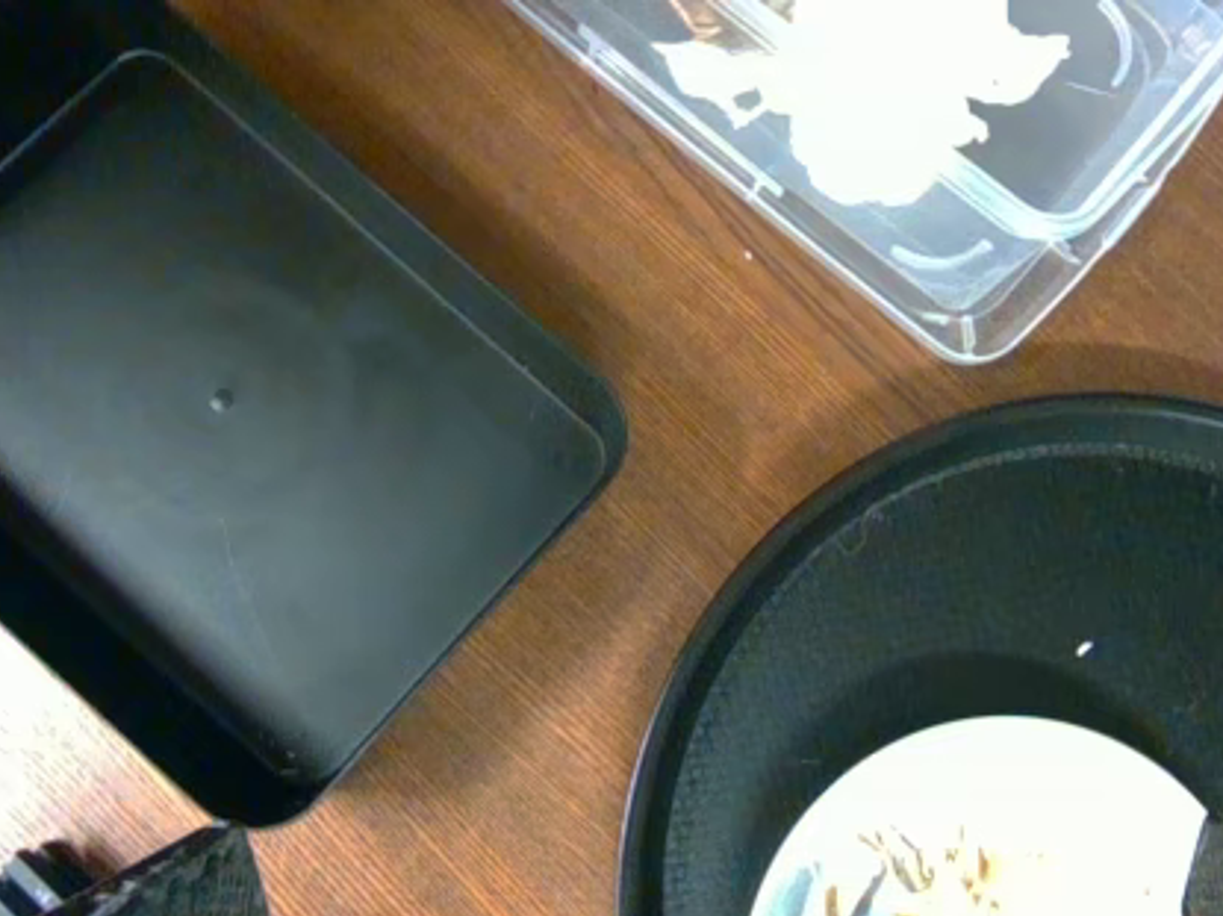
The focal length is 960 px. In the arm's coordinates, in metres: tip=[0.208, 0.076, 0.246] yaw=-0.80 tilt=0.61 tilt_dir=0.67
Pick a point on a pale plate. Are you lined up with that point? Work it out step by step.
Pale plate: at (1029, 781)
Going straight down, the gripper lands at: (679, 731)
Offset right in the picture ~ 0.126 m
Offset up in the picture ~ -0.018 m
Picture right, in the arm's axes = (cos(yaw), sin(yaw)) = (cos(-0.80), sin(-0.80)) = (0.697, -0.717)
Picture up, in the arm's axes = (-sin(yaw), cos(yaw)) = (0.717, 0.697)
Move = offset right * picture right + offset up * picture up = 0.126 * (0.697, -0.717) + (-0.018) * (0.717, 0.697) = (0.075, -0.103) m
Goal = tip + move = (0.208, 0.076) + (0.075, -0.103) = (0.283, -0.027) m
Distance to move = sqrt(0.075**2 + (-0.103)**2) = 0.127 m
Lined up (within 0.02 m)? 0.127 >= 0.02, so no
